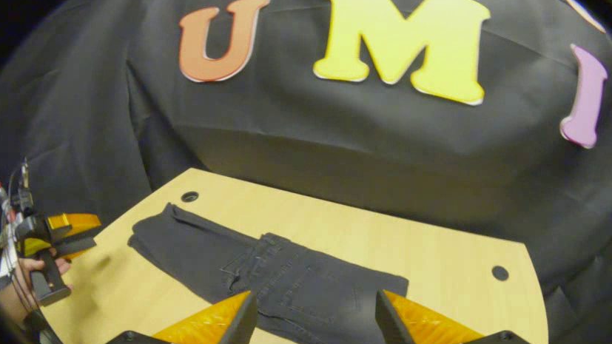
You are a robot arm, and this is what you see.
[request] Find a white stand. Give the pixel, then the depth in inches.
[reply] This image doesn't seem to have a white stand in it.
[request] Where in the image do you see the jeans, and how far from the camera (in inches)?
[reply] (286, 289), 13.4 inches
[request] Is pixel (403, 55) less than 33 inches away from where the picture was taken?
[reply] yes
